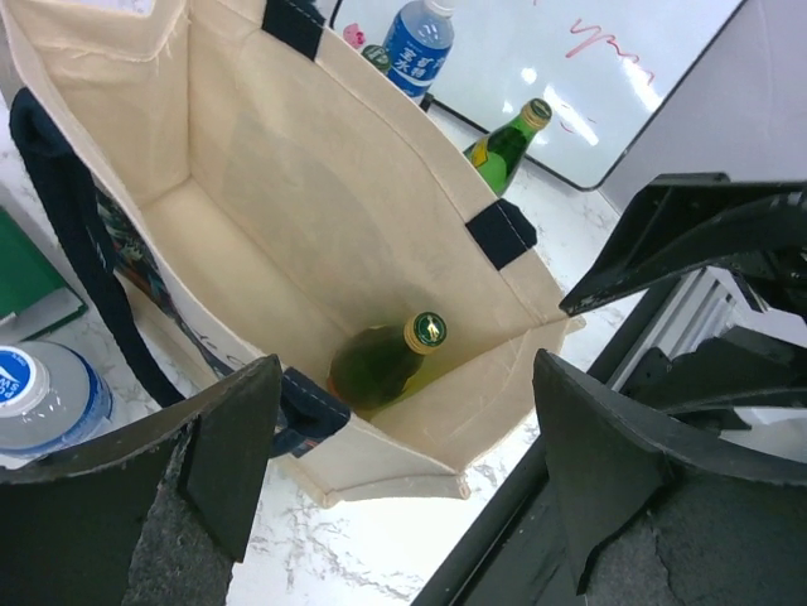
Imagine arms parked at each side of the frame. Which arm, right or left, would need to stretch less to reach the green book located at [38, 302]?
Left

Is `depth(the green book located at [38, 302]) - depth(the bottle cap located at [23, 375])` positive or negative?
Positive

